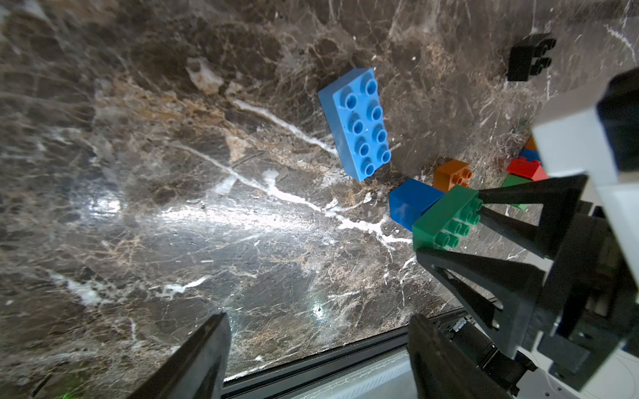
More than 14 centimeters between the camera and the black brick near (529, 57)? yes
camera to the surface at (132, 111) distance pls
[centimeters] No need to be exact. 10 centimeters
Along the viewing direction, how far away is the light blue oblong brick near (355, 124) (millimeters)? 144 millimeters
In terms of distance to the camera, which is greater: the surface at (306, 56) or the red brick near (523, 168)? the red brick near (523, 168)
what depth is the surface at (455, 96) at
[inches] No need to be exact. 8 inches
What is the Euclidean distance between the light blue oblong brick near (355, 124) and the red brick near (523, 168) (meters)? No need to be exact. 0.32 meters
